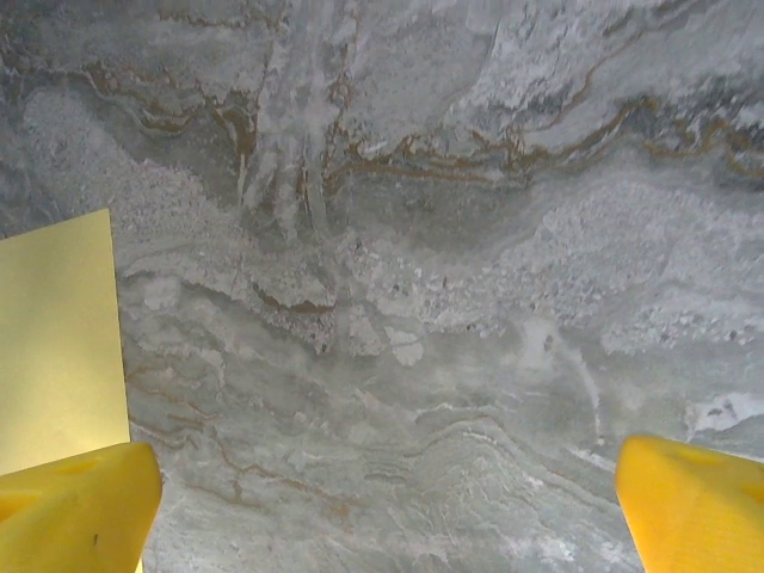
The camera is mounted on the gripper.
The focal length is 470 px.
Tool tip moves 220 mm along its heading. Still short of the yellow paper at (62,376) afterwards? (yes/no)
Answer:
no
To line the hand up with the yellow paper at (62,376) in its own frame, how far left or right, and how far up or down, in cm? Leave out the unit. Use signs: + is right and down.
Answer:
-17.4, 7.9
